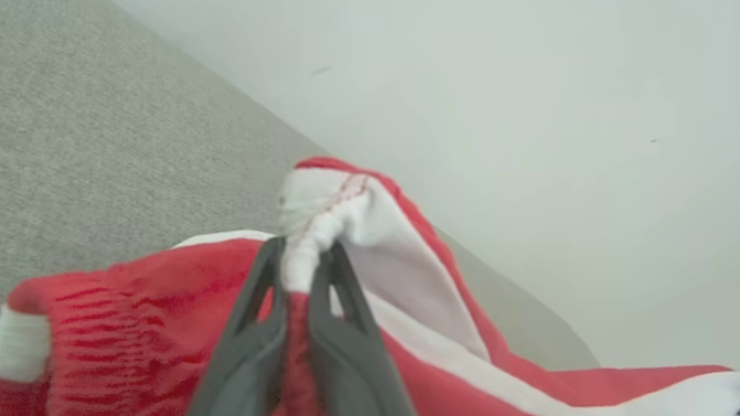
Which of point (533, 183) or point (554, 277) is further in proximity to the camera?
point (554, 277)

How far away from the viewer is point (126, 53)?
270 mm

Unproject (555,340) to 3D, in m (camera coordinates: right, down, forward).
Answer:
(0.202, 0.147, 0.615)

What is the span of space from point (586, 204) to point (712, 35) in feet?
0.785

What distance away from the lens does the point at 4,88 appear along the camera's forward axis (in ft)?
0.588

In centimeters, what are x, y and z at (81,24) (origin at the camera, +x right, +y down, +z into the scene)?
(-14.4, -9.2, 25.3)

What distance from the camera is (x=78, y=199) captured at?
0.175 metres

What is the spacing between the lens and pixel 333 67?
547 millimetres

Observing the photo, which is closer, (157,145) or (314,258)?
(314,258)

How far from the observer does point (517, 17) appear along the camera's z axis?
0.558 m

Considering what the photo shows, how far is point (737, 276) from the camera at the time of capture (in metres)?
0.967

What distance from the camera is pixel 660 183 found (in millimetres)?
771

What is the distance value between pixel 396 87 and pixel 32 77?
422 millimetres

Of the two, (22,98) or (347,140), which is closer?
(22,98)

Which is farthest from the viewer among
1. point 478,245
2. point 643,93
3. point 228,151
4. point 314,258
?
point 478,245

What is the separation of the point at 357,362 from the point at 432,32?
513mm

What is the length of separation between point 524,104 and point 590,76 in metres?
0.073

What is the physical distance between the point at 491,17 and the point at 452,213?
0.257 m

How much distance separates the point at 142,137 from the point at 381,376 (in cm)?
19.3

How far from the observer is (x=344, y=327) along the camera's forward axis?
8.3cm

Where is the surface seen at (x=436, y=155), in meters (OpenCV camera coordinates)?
(0.075, -0.062, 0.650)

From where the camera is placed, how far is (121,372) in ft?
0.382

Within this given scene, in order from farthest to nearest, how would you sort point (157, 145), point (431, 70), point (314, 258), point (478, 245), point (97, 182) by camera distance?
point (478, 245)
point (431, 70)
point (157, 145)
point (97, 182)
point (314, 258)
